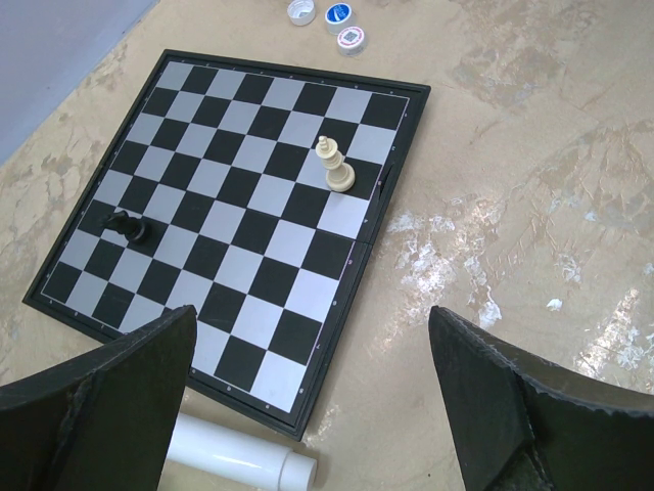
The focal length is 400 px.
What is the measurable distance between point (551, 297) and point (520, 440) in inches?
9.93

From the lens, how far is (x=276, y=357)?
1.018ft

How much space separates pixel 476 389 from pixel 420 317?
0.216 metres

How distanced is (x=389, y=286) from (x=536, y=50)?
26.1 cm

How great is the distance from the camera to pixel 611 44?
35.0cm

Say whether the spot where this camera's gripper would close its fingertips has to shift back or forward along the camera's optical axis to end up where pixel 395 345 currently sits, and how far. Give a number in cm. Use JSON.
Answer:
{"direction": "forward", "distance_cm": 16.4}

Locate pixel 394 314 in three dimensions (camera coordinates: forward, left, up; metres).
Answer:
(0.319, -0.049, -0.053)

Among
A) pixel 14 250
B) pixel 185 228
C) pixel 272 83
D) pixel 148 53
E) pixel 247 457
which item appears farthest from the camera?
pixel 148 53

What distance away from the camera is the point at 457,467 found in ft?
0.903

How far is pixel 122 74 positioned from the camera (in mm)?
496

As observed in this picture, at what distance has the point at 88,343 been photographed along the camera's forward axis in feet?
1.242

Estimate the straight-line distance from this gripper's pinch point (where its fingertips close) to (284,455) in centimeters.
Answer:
18.6

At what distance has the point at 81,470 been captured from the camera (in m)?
0.079

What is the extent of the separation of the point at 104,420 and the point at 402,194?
0.981 feet

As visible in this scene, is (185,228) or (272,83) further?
(272,83)

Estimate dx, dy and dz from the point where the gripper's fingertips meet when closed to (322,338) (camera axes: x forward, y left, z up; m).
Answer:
(0.159, 0.000, -0.044)

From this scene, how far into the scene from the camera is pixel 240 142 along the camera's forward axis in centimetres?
38.7

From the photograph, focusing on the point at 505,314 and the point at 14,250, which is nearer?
the point at 505,314

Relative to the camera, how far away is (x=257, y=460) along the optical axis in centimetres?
28.2

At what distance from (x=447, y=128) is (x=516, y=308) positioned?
6.70 inches

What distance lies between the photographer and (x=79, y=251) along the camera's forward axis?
393 mm

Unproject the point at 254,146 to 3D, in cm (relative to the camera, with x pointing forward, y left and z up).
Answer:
(38.1, 7.5, 9.7)

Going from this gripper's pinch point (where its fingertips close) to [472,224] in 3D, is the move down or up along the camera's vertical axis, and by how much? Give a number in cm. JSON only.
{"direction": "up", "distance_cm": 4.4}

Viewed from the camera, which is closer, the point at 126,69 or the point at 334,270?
the point at 334,270

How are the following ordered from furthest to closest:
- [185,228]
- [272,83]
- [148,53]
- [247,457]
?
[148,53] → [272,83] → [185,228] → [247,457]

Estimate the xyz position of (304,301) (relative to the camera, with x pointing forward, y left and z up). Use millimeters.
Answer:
(320, 24, -42)

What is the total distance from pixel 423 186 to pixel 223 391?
23.7 cm
